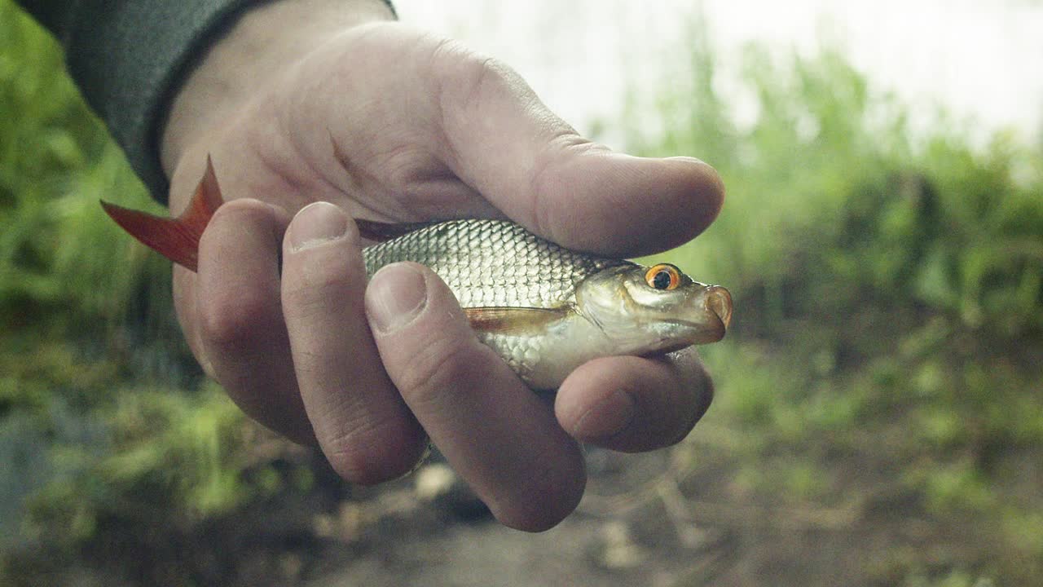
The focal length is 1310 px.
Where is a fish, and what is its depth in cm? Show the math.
Position in the image: (508, 284)
Opposite edges: (107, 206), (722, 331)
Apparent size = √((722 − 107)² + (331 − 206)²) = 628 px
Actual size ≈ 13.0 cm
Depth = focal length × actual size ÷ apparent size = 1310 × 13.0 ÷ 628 = 27.1 cm
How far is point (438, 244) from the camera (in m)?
0.28
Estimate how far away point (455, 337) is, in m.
0.27
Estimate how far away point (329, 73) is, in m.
0.37
